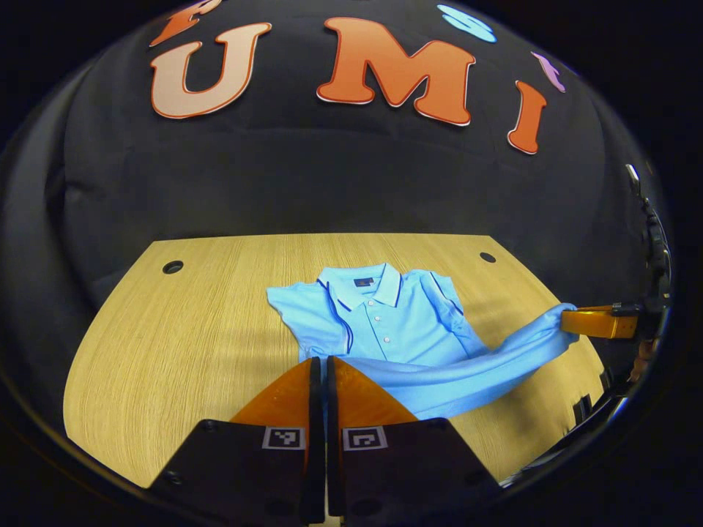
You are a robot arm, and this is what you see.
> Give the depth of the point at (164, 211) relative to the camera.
about 0.428 m
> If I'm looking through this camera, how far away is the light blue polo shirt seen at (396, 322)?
about 0.381 m
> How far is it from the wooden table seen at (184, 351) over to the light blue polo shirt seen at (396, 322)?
about 0.353 m
